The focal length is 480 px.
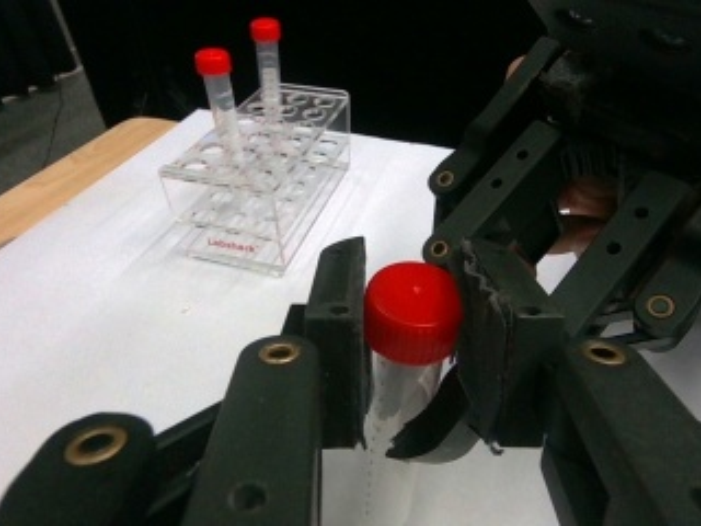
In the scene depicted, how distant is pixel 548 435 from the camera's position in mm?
75

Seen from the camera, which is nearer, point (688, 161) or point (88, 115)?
point (688, 161)

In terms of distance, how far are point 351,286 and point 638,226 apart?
0.07 metres

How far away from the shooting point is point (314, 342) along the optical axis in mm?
76

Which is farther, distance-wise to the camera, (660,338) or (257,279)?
(257,279)

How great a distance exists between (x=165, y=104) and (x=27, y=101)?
1150 millimetres

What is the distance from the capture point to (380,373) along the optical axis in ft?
0.32

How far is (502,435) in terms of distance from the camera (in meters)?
0.08

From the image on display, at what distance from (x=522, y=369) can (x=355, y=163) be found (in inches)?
15.67

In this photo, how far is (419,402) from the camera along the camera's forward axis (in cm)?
10.5

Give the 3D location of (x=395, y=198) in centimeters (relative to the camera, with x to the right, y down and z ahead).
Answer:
(3.9, -5.5, 40.9)

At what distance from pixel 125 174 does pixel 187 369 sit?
0.811 feet

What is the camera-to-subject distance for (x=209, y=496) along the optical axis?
1.88 inches

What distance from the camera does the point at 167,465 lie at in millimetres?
66

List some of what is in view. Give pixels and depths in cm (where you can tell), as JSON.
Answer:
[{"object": "red cap", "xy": [412, 314], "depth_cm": 8.6}, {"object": "clear tube", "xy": [401, 384]}]

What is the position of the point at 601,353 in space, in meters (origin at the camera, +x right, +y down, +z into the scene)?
(0.038, 0.014, 0.070)

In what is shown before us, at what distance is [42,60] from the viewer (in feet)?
7.04
